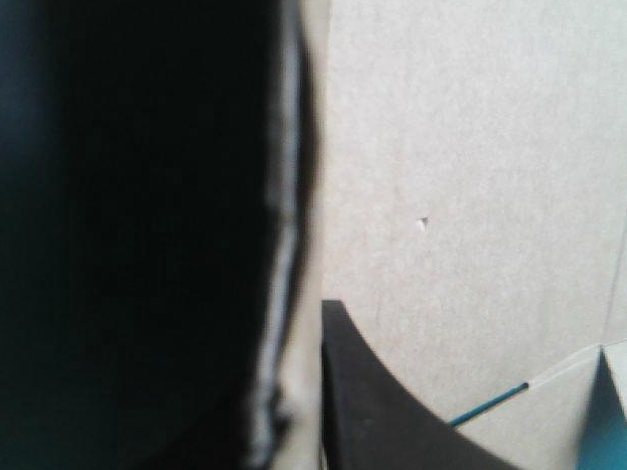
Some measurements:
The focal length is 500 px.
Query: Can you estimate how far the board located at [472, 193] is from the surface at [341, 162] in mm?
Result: 58 mm.
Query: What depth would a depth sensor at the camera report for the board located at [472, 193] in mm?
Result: 169 mm.
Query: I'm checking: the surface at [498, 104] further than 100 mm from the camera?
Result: Yes.
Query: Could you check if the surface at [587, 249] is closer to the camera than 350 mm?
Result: Yes.
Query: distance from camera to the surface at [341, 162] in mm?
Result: 134 mm.
